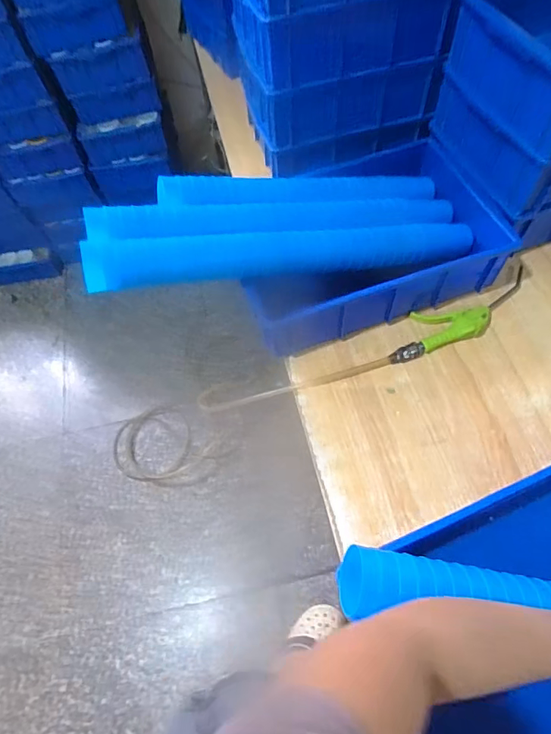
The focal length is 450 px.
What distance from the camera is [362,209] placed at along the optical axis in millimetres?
712

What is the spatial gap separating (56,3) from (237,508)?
1.455 metres

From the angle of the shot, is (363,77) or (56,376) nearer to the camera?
(363,77)

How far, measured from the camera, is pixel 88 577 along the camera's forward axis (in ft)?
4.134

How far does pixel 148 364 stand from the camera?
158.1cm

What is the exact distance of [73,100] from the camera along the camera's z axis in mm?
1345

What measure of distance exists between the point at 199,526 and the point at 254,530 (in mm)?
166

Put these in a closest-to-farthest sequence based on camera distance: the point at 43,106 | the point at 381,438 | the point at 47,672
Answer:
the point at 381,438, the point at 47,672, the point at 43,106

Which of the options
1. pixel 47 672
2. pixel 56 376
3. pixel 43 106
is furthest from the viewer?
pixel 56 376

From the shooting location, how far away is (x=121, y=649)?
1.173 meters

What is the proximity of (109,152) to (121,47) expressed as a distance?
302 mm

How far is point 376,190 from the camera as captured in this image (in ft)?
2.409

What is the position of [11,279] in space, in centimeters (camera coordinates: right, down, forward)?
(-101.3, -33.5, 172.1)

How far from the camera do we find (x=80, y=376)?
1600 millimetres

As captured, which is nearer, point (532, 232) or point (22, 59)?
point (532, 232)

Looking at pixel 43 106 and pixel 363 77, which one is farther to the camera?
pixel 43 106

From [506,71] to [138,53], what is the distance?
107.1cm

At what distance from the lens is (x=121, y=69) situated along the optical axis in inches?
51.02

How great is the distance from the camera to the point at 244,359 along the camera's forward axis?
149.1 cm

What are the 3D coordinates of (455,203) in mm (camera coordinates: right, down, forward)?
(306, -277, 761)

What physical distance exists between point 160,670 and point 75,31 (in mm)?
1709

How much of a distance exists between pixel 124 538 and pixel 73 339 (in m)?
0.762

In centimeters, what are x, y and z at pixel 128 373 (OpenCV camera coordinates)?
(-52.1, 2.2, 158.4)
